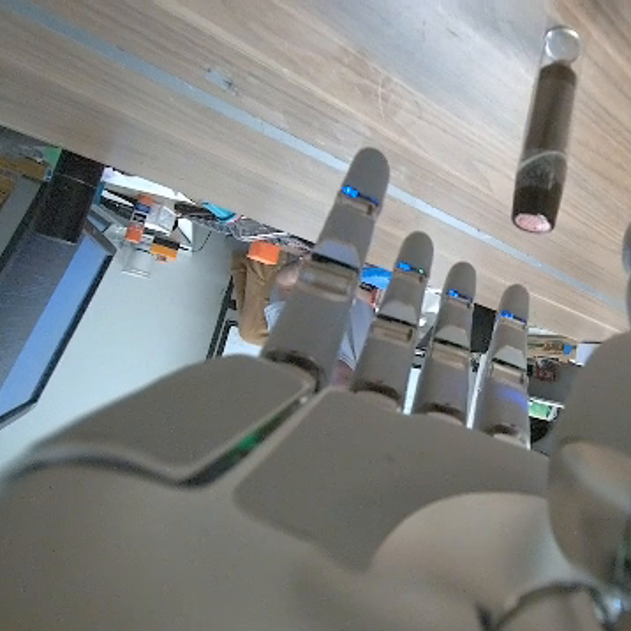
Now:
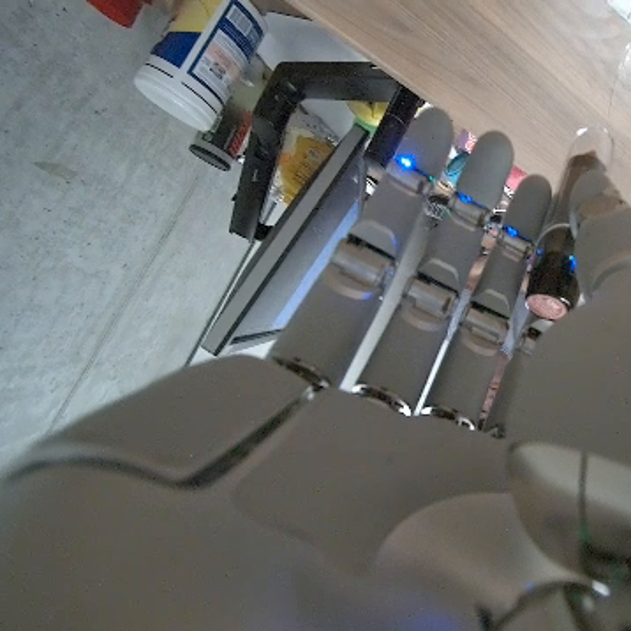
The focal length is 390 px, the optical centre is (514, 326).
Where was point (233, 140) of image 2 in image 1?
out of view
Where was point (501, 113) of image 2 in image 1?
[199, 182]
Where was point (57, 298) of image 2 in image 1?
out of view
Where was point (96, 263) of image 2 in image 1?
out of view
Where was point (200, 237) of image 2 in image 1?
out of view
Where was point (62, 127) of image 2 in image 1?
out of view
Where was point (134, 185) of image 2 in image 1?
out of view
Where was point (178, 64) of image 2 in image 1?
out of view
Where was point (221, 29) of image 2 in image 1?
out of view
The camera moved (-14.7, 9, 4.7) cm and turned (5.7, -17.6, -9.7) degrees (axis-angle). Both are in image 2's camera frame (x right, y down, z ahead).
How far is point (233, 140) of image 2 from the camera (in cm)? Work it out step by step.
In image 1: out of view, so can't triangulate
Depth by eye: about 85.4 cm
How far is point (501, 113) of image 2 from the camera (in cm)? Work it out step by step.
In image 1: (199, 182)
Lens distortion: small, but non-square pixels can throw off triangulation
Depth by eye: about 44.3 cm
